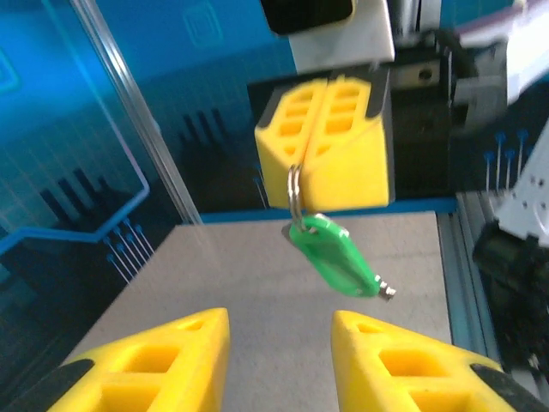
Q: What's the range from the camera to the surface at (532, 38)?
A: 25.8 cm
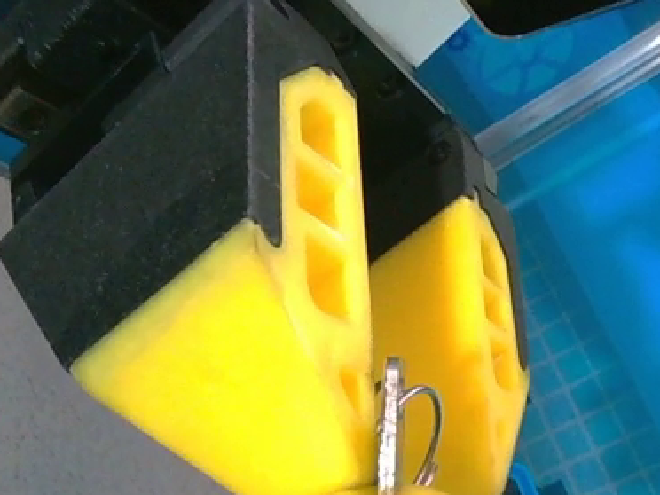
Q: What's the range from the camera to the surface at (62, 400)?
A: 60.8 cm
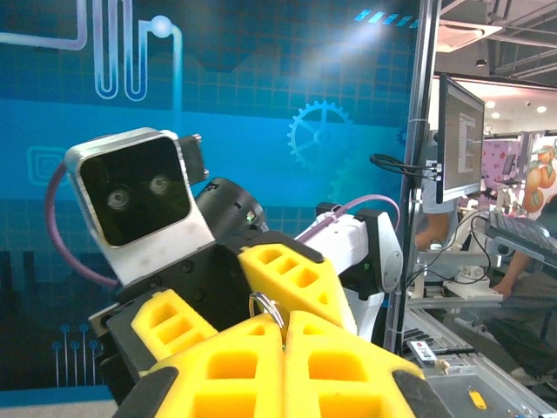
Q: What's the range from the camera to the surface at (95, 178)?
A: 13.6 cm
